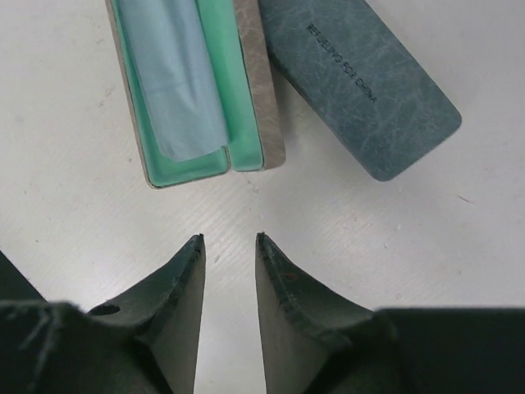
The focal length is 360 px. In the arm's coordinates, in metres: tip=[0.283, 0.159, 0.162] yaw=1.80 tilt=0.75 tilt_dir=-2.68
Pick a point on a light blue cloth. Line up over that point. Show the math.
Light blue cloth: pixel (161, 22)
Spot straight below the gripper: (270, 195)
Offset right in the picture ≈ -0.079 m
Offset up in the picture ≈ 0.130 m
Picture right, in the arm's axes = (cos(yaw), sin(yaw)) = (cos(1.80), sin(1.80)) = (-0.227, 0.974)
Picture up, in the arm's axes = (-sin(yaw), cos(yaw)) = (-0.974, -0.227)
Move = offset right · picture right + offset up · picture up = -0.079 · (-0.227, 0.974) + 0.130 · (-0.974, -0.227) = (-0.109, -0.106) m
Goal = tip + move = (0.283, 0.159) + (-0.109, -0.106) = (0.174, 0.053) m
Length of the move = √((-0.109)² + (-0.106)²) = 0.152 m
Lined up before moving (within 0.02 m)? 0.152 ≥ 0.02, so no
